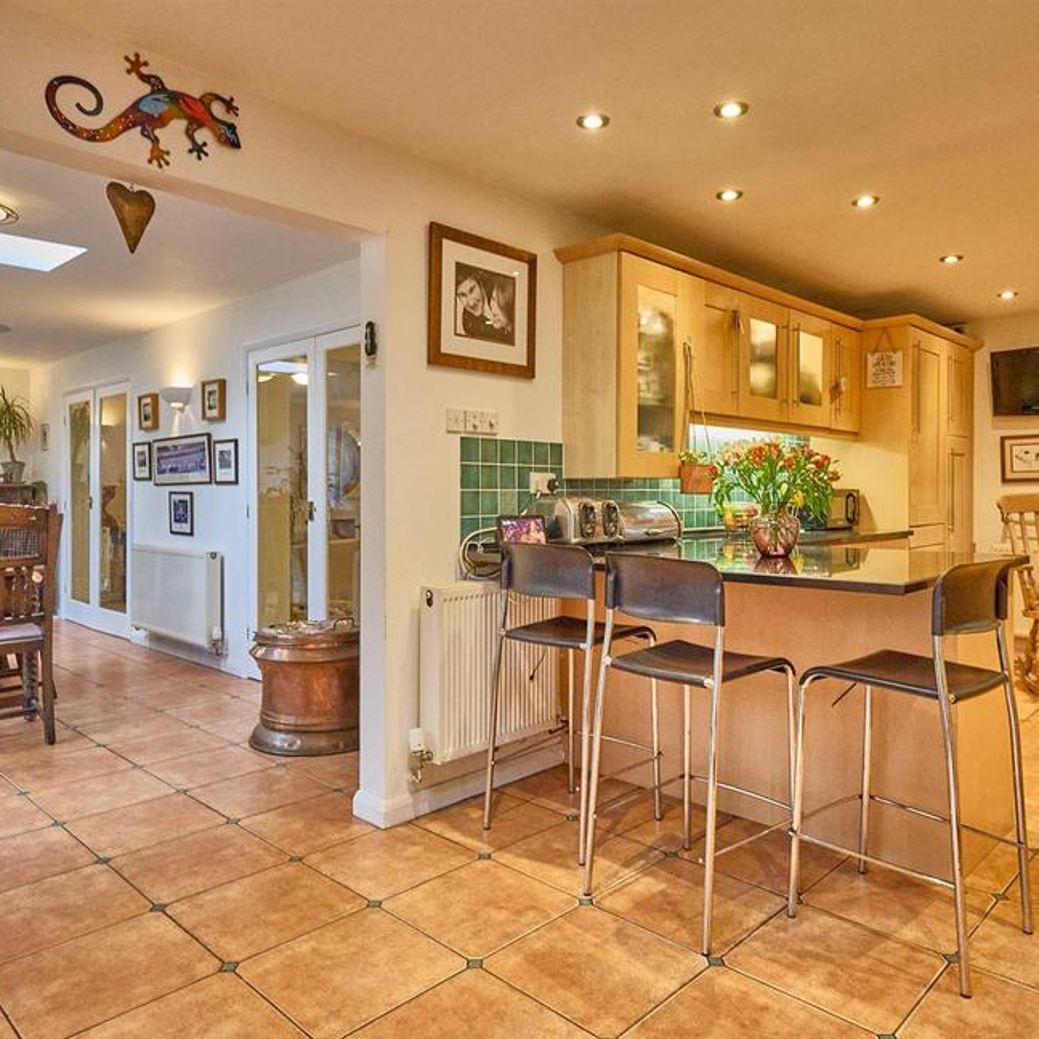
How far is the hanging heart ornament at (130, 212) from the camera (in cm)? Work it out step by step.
Edges: (107, 182), (136, 253)
Physical span ~ 23.1 cm
Apparent span = sqrt((136 - 107)**2 + (253 - 182)**2) = 77 px
Focal length ~ 830 px
Depth = focal length * physical span / apparent span = 830 * 23.1 / 77 = 249.0 cm
